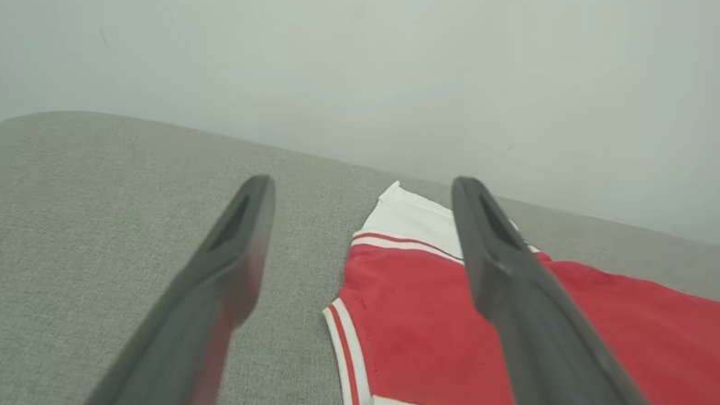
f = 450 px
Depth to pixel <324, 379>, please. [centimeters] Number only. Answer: 24.3
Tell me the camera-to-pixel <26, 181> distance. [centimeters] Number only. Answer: 32.6
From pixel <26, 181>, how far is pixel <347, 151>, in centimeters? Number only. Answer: 42.3
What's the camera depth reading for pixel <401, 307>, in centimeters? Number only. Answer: 29.4
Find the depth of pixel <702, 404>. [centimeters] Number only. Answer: 28.6
